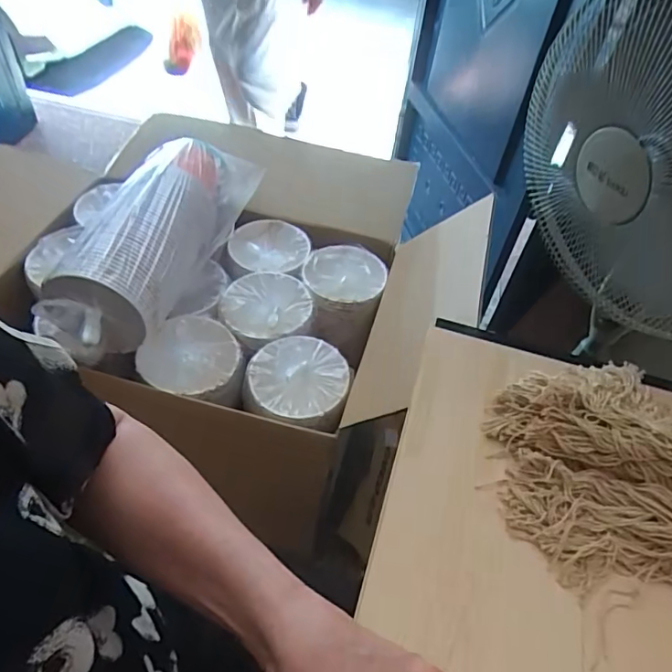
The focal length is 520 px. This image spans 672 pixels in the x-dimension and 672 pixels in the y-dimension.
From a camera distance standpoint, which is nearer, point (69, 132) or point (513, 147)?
point (513, 147)

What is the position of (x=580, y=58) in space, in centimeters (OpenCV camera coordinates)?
(38.9, -44.2, 84.0)

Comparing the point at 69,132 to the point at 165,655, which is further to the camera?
the point at 69,132

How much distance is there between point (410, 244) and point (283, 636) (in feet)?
3.235

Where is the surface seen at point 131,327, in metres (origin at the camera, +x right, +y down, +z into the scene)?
(-0.315, -0.013, 0.804)

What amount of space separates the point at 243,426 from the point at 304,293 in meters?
0.269

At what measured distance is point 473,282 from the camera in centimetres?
122.0

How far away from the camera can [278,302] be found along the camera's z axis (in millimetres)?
968

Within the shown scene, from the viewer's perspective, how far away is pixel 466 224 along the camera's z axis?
1079 mm

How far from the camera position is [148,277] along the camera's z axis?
0.797 meters

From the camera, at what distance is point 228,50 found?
189.6cm

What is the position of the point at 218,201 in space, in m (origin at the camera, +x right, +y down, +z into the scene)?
(-0.222, -0.253, 0.990)

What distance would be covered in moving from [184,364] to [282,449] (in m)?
0.225

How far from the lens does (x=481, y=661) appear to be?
44.7 centimetres

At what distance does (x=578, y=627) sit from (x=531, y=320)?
1.233 m

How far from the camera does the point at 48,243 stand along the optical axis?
0.963 m

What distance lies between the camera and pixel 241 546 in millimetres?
313

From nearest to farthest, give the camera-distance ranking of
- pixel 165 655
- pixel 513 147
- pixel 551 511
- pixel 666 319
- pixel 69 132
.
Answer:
pixel 165 655 → pixel 551 511 → pixel 666 319 → pixel 513 147 → pixel 69 132

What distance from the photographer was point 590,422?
1.810 ft

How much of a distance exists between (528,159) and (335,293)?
527 mm

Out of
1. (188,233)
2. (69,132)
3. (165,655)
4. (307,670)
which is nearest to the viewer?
(307,670)

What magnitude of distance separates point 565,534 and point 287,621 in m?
0.352

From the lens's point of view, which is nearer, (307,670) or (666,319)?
(307,670)
